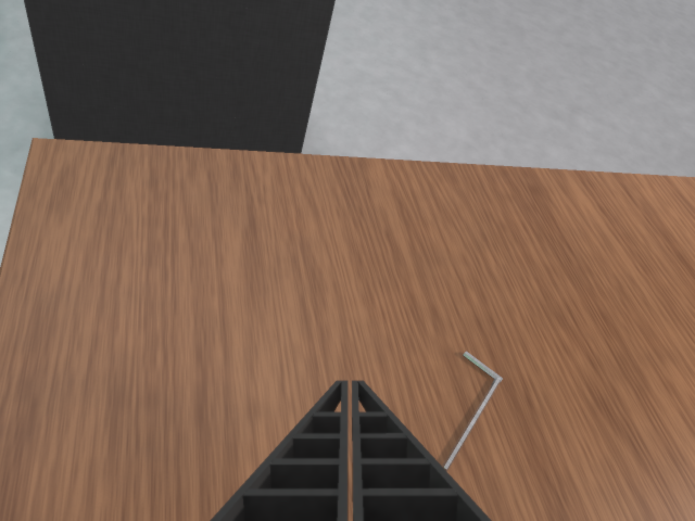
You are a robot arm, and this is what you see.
Query: How far does the camera sit from the hex key at pixel (476,413)?
A. 13.3 in
B. 23.4 in
Result: A
Query: Which one is deeper in the image, the point at (379,244) or the point at (307,63)?
A. the point at (379,244)
B. the point at (307,63)
Result: B
Query: What distance is the point at (441,81) from the camera at?
A. 81.1 in
B. 38.7 in
Result: A
Query: The point at (16,50) vs the point at (425,59), which is nearer the lens?
A. the point at (16,50)
B. the point at (425,59)
Result: A
Query: Quick check: how far is the point at (441,81) from the hex key at pixel (476,413)?
A. 149.4 in
B. 295.4 in
C. 38.2 in
D. 75.6 in
Result: D
Query: What's the length of the vector from the point at (379,244) to the point at (506,339)?
A. 2.9 in
B. 4.7 in
C. 12.5 in
D. 7.7 in
Result: B
Query: Camera distance of the point at (151,173)?
A. 16.0 in
B. 28.2 in
C. 9.1 in
D. 49.7 in
Result: A
